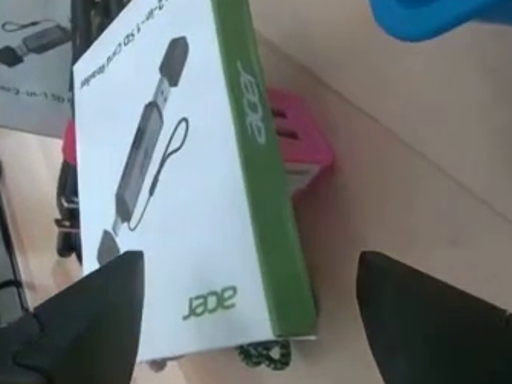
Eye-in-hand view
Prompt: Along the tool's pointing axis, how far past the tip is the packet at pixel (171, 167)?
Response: That'd be 36 mm.

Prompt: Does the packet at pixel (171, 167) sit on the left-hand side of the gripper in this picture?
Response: Yes.

